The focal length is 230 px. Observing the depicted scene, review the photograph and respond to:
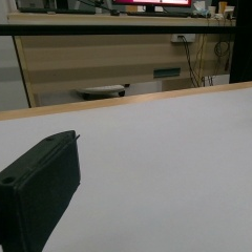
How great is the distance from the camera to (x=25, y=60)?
4.382 feet

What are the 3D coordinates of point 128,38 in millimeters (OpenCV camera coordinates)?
(21, -545, 1426)

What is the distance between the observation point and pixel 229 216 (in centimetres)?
20.2

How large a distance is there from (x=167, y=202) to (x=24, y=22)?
1.280 m

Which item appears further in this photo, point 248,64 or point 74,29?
point 248,64

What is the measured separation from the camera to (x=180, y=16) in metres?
1.596

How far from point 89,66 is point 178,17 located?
732 mm

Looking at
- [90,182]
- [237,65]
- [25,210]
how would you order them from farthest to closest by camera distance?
[237,65]
[90,182]
[25,210]

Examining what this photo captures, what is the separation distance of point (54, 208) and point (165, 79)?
1.638 metres

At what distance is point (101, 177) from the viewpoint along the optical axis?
266 mm

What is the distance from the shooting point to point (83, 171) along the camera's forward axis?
0.276 meters

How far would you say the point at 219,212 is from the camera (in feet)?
0.681

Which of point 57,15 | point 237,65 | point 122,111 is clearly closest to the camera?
point 122,111

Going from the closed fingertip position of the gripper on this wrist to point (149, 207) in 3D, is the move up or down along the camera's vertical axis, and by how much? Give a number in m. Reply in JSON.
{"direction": "down", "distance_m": 0.072}

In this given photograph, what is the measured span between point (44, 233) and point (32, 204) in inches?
0.50

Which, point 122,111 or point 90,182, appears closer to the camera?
point 90,182

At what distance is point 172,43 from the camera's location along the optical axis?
152.1 centimetres

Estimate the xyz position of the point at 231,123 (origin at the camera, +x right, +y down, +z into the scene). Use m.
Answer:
(0.183, -0.005, 0.373)

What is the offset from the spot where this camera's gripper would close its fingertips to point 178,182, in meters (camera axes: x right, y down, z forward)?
(0.034, 0.055, 0.138)

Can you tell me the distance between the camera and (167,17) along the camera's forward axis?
1.440 m

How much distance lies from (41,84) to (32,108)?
989mm

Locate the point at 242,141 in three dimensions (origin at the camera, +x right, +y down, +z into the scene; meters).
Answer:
(0.174, 0.023, 0.321)

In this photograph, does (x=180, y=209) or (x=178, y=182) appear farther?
(x=178, y=182)

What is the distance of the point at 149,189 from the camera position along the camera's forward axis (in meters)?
0.242

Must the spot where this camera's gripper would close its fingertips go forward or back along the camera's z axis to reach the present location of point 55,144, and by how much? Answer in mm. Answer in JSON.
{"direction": "back", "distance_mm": 24}

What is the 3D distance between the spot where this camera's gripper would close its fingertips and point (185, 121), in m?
0.288
